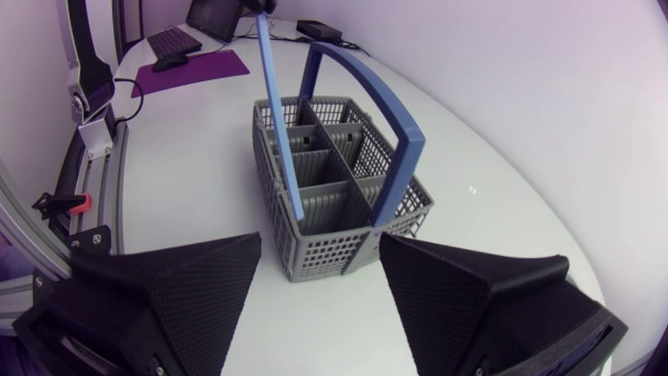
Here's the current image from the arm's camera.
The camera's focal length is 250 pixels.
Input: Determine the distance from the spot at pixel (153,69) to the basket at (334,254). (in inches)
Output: 30.2
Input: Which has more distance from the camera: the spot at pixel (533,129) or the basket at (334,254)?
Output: spot at pixel (533,129)
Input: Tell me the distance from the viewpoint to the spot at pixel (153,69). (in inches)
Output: 22.0
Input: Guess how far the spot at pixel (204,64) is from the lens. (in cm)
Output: 63.5
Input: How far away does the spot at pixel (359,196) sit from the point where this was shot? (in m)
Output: 0.246
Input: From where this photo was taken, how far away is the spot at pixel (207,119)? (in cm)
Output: 45.6
